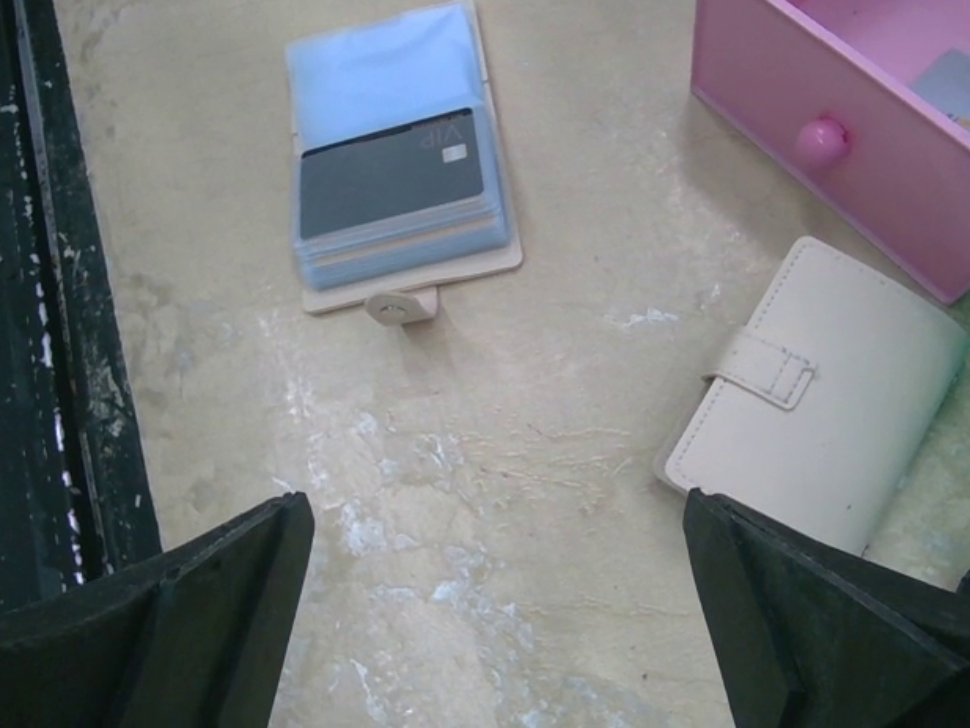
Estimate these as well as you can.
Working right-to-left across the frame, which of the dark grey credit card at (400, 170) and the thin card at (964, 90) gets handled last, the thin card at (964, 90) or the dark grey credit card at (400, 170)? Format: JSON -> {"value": "the dark grey credit card"}
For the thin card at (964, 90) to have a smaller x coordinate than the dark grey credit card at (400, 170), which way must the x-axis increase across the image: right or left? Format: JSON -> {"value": "left"}
